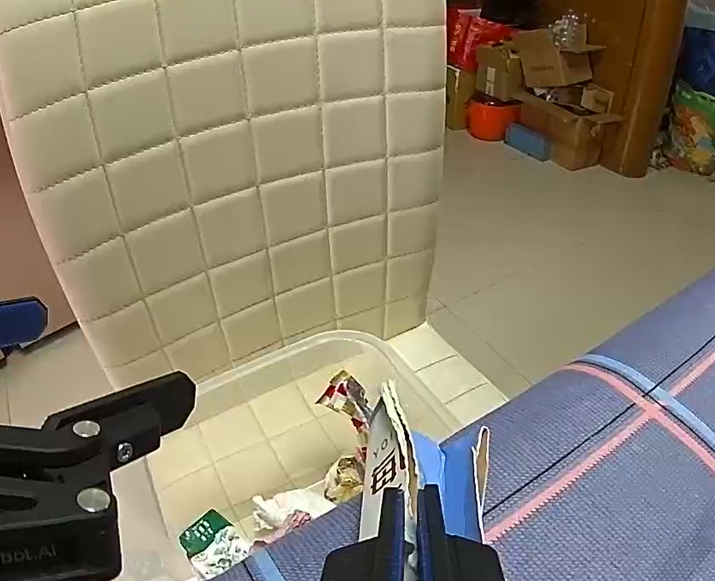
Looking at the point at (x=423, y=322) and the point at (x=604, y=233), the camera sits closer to the point at (x=423, y=322).
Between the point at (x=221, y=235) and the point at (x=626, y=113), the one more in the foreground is the point at (x=221, y=235).
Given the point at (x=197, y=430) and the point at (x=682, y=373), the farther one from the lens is the point at (x=197, y=430).
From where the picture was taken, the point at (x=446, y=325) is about one hundred thirty-six centimetres away.
